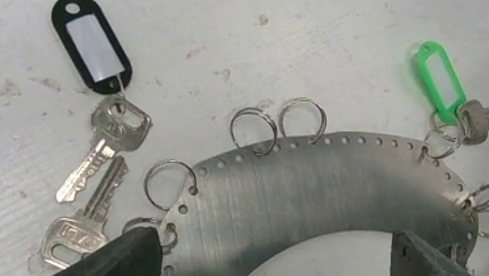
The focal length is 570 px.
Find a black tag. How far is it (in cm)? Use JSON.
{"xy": [85, 33], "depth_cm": 25.1}
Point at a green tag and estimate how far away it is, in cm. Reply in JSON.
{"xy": [433, 62], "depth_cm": 31.0}
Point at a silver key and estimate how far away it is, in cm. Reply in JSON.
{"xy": [74, 234], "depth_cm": 23.4}
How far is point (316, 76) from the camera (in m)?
0.292
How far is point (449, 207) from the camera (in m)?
0.306
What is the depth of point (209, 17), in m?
0.276
